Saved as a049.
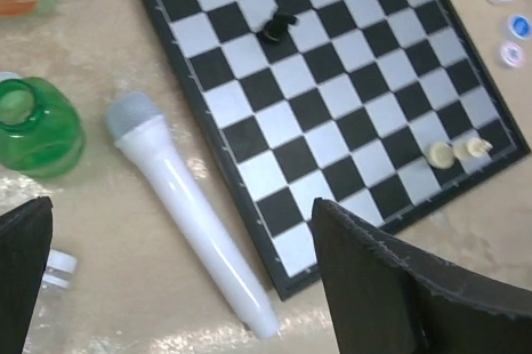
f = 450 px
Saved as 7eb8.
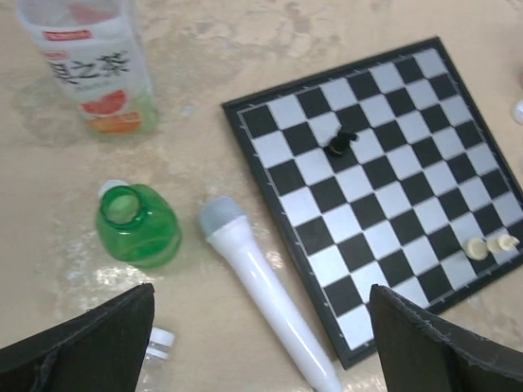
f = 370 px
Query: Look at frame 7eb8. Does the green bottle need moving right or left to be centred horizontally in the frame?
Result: right
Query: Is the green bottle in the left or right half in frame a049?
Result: left
